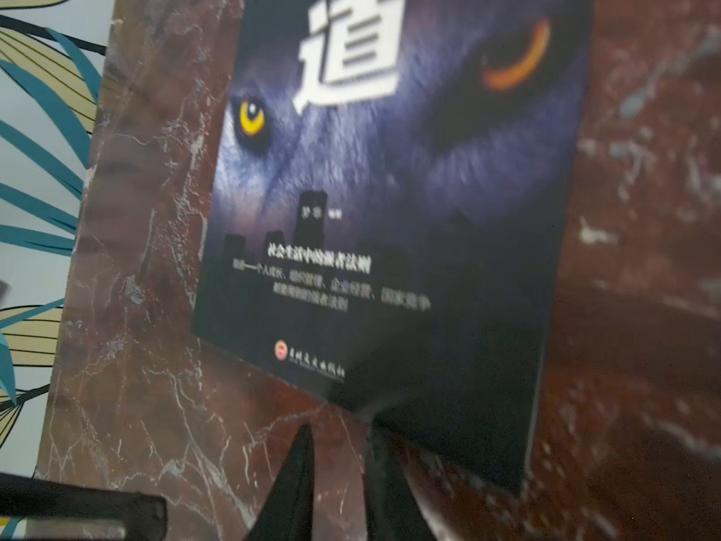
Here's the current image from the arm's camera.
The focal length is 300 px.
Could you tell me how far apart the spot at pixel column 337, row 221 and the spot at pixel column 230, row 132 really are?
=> 94 mm
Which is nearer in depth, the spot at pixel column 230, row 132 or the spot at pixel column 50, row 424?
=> The spot at pixel column 230, row 132
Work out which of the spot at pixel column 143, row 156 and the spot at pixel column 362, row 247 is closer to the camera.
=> The spot at pixel column 362, row 247
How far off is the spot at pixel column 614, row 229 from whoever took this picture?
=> 83 mm
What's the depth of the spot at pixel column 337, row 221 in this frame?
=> 114 mm
